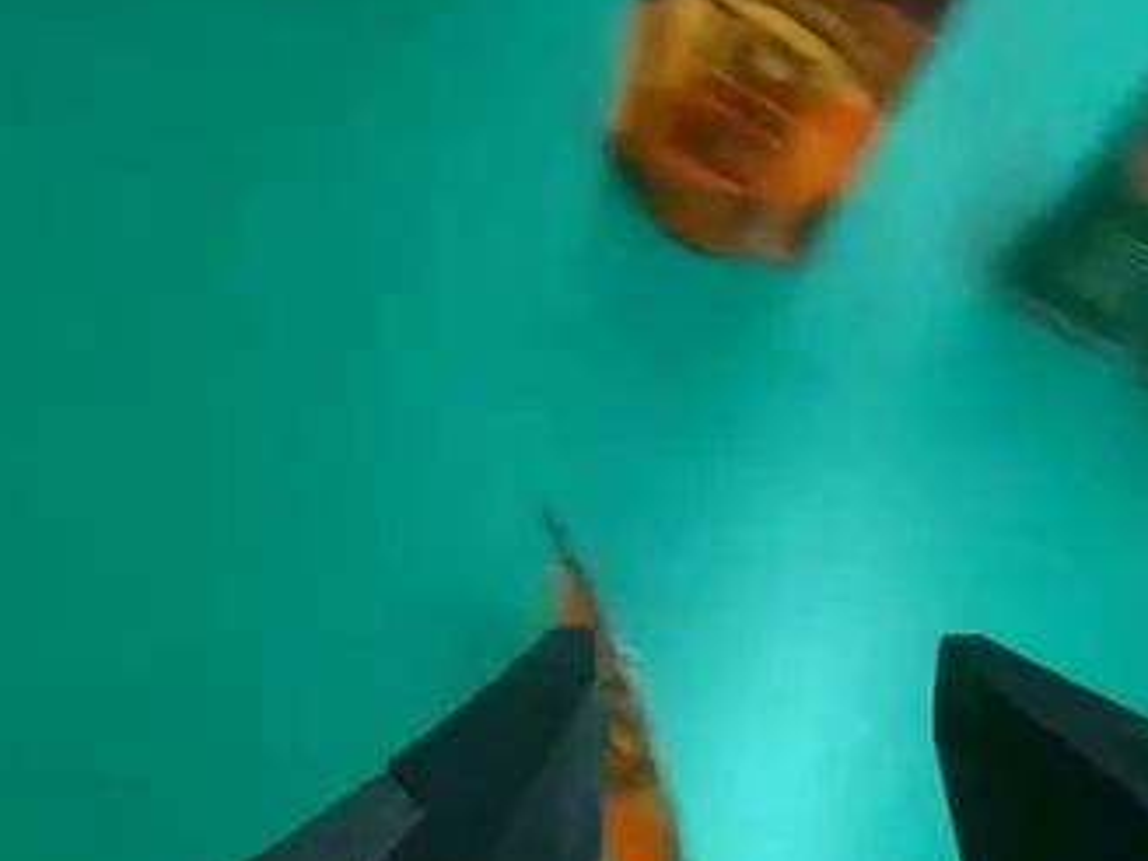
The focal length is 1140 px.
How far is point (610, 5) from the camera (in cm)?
38.3
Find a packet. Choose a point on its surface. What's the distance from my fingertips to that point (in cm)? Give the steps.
Where the fingertips would meet: pixel (779, 676), depth: about 10.9 cm
Packet: pixel (789, 8), depth: about 27.1 cm
Ahead = object depth - fingertip depth = 27.1 - 10.9 = 16.2 cm
Right of the fingertips: about 1.8 cm
Down from the fingertips: about -13.2 cm
Total distance = sqrt(ahead^2 + right^2 + down^2) = sqrt(16.2^2 + 1.8^2 + (-13.2)^2) = 21.0 cm
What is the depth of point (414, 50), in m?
0.366
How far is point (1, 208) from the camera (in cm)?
33.0
